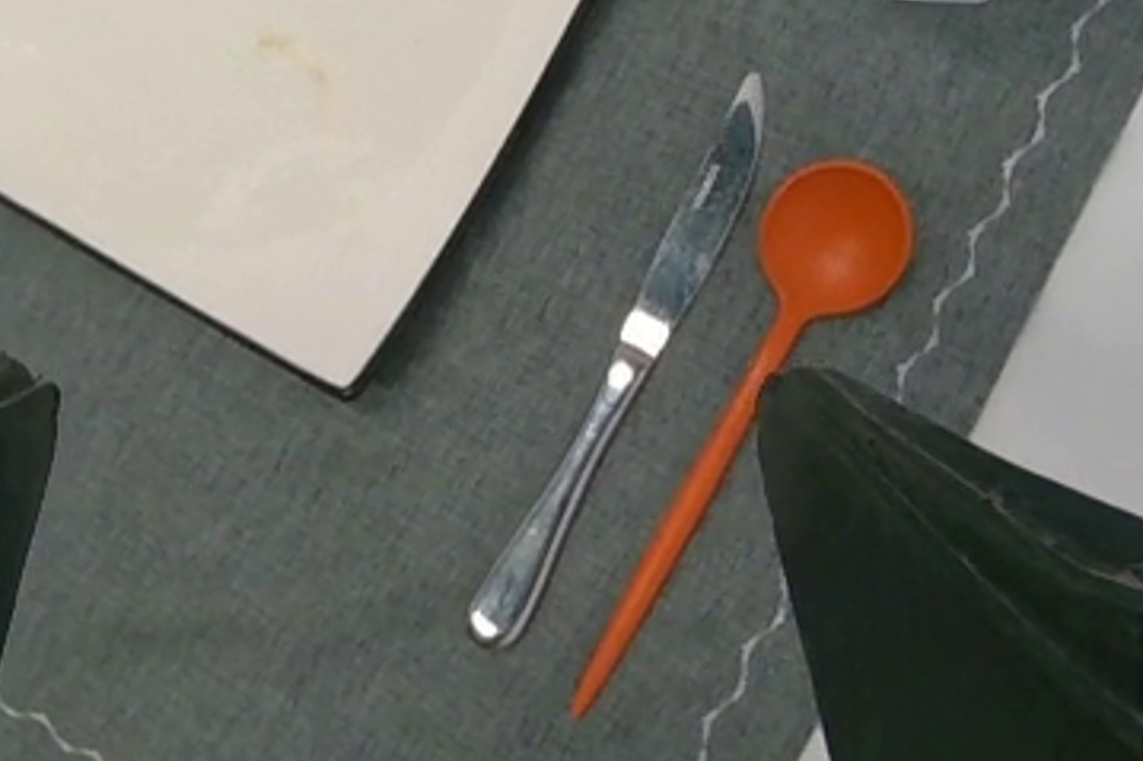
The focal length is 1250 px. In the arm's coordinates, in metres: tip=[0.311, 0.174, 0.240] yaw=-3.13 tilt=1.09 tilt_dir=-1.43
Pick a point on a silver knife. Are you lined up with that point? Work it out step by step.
Silver knife: pixel (628, 361)
Going straight down, the gripper lands at: (592, 440)
Error right in the picture ≈ 0.011 m
Error up in the picture ≈ 0.023 m
Picture right, in the arm's axes = (cos(yaw), sin(yaw)) = (cos(-3.13), sin(-3.13)) = (-1.000, -0.012)
Picture up, in the arm's axes = (-sin(yaw), cos(yaw)) = (0.012, -1.000)
Move = error right × picture right + error up × picture up = 0.011 × (-1.000, -0.012) + 0.023 × (0.012, -1.000) = (-0.011, -0.023) m
Target = tip + move = (0.311, 0.174) + (-0.011, -0.023) = (0.300, 0.151) m
Distance to move = √((-0.011)² + (-0.023)²) = 0.025 m
Lined up (within 0.02 m)? 0.025 ≥ 0.02, so no
